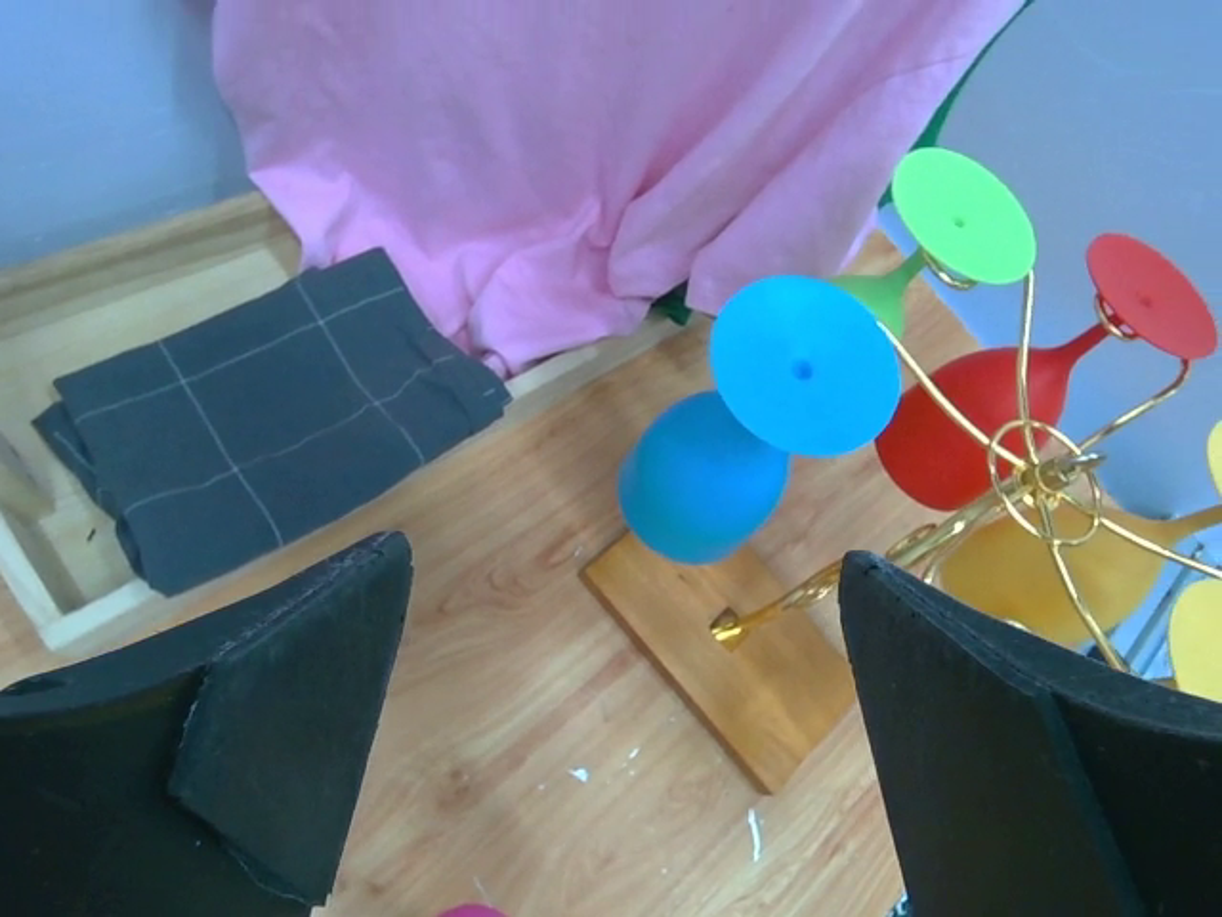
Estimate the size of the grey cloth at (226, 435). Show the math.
Physical size ~ 23.8 cm
Endpoints: (94, 498), (440, 336)
Apparent size = sqrt((440 - 94)**2 + (498 - 336)**2) = 382 px
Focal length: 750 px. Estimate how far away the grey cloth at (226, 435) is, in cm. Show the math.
Distance = focal length * physical size / apparent size = 750 * 23.8 / 382 = 46.7 cm
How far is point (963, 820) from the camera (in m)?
0.094
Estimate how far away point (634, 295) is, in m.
0.572
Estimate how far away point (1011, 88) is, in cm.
72.0
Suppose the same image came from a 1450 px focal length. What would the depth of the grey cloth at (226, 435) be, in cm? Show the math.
Distance = focal length * physical size / apparent size = 1450 * 23.8 / 382 = 90.3 cm
